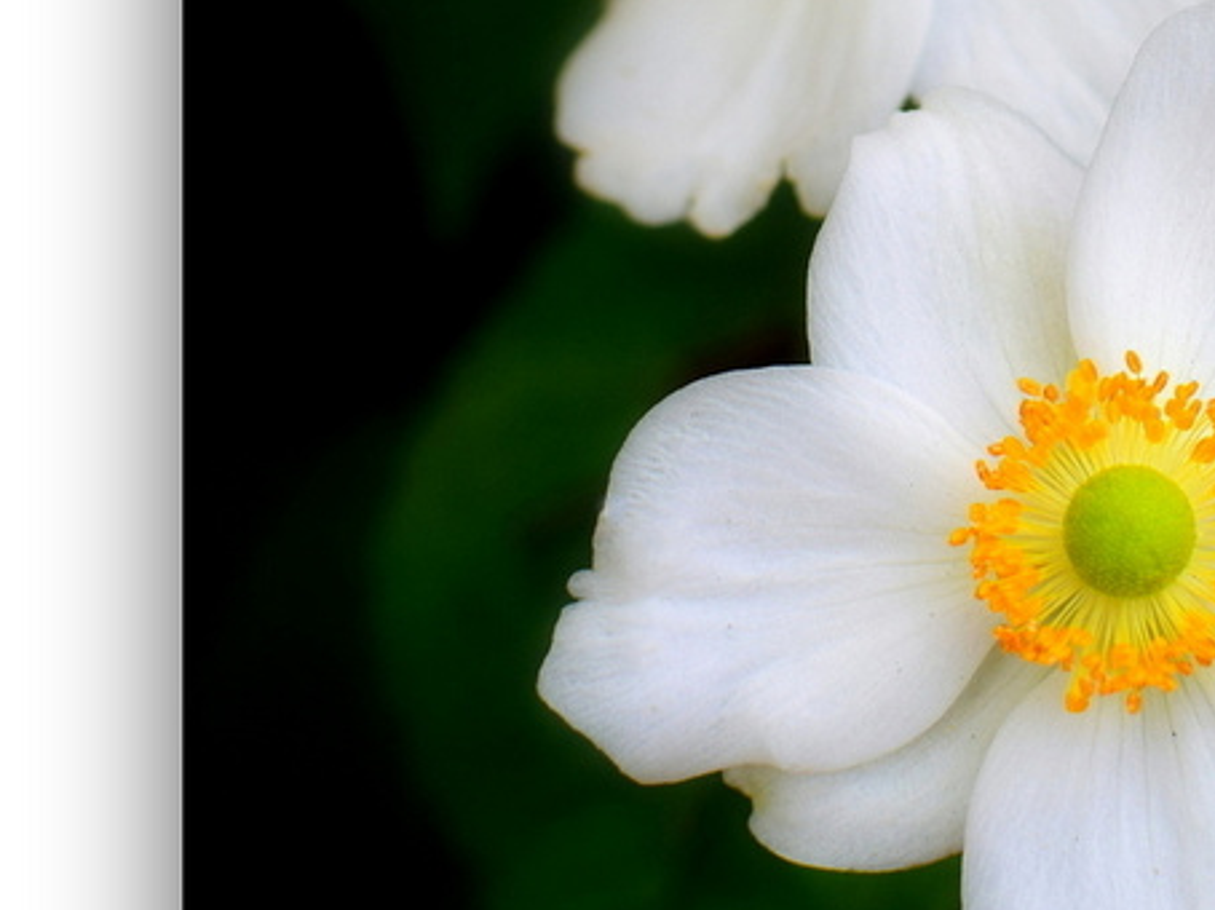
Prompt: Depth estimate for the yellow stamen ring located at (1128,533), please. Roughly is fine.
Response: It's roughly 26 cm from the lens.

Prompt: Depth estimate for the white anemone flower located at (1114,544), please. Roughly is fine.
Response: It's roughly 26 cm from the lens.

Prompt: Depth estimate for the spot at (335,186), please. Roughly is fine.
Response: It's roughly 29 cm from the lens.

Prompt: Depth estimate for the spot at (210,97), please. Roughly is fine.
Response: It's roughly 29 cm from the lens.

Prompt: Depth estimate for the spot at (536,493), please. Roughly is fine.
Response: It's roughly 28 cm from the lens.

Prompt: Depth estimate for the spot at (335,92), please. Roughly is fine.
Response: It's roughly 30 cm from the lens.

